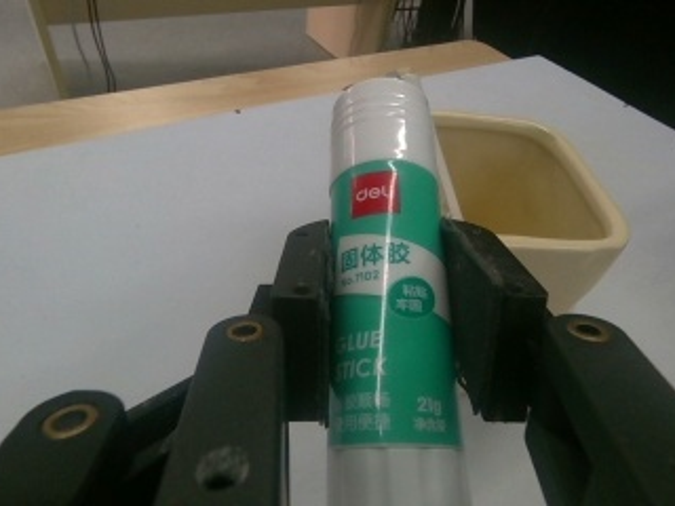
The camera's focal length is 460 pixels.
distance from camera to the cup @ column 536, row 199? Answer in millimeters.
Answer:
204 millimeters
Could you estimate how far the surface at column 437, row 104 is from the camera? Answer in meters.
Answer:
0.438 meters
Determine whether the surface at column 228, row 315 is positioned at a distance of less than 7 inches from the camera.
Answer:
no
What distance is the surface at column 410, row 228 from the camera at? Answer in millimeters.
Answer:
96 millimeters
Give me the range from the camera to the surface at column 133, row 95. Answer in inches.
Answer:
16.6 inches
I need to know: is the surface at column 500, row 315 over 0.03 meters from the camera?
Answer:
yes
